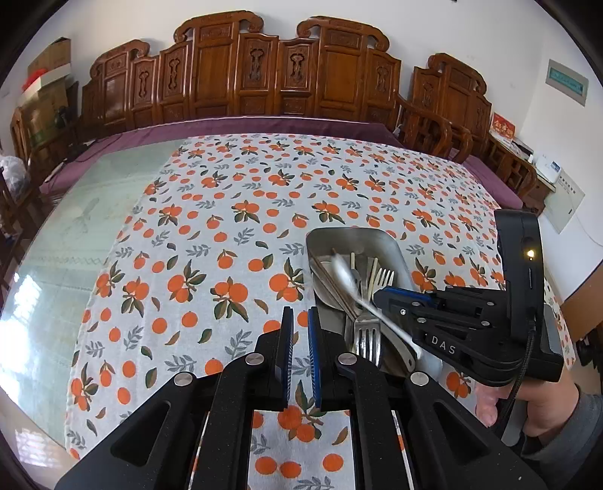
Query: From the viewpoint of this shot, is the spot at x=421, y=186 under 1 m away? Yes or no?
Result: yes
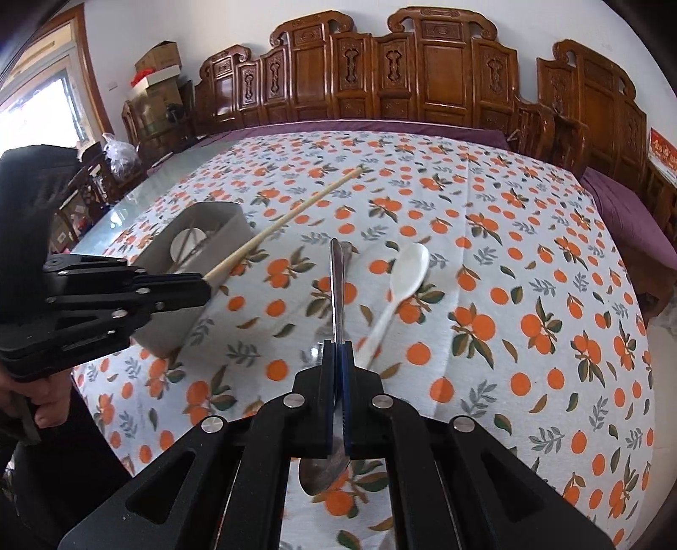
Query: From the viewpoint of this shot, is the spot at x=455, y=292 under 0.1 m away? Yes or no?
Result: no
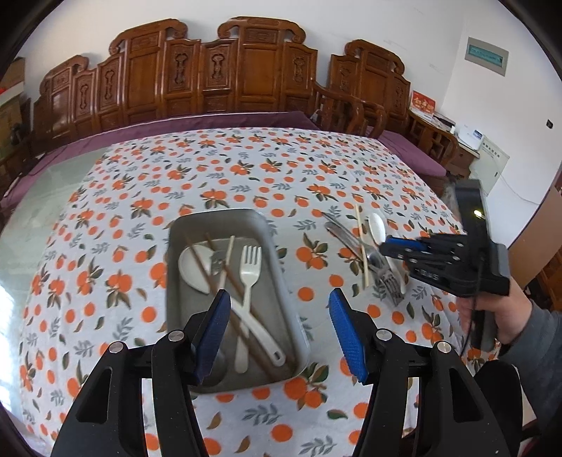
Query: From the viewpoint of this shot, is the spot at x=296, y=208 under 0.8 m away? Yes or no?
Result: yes
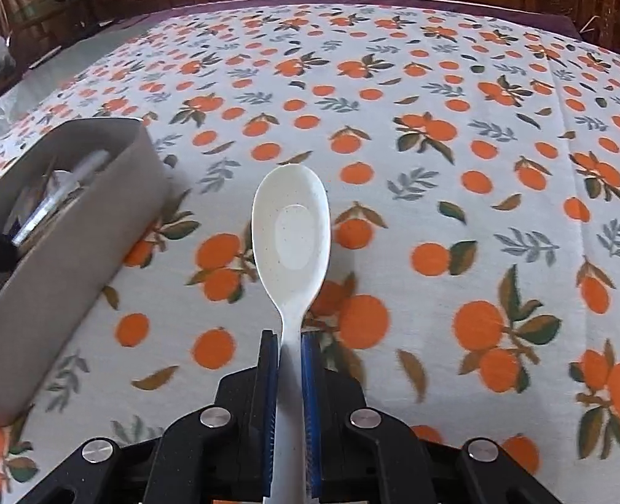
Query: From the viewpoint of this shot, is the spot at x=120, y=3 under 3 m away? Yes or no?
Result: yes
